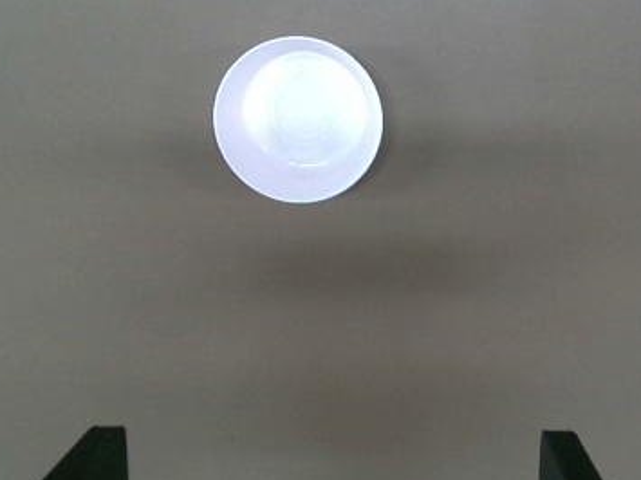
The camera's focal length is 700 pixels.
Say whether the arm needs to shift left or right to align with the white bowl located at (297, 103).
Left.

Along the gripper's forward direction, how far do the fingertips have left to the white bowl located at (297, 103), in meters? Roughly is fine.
0.37 m.

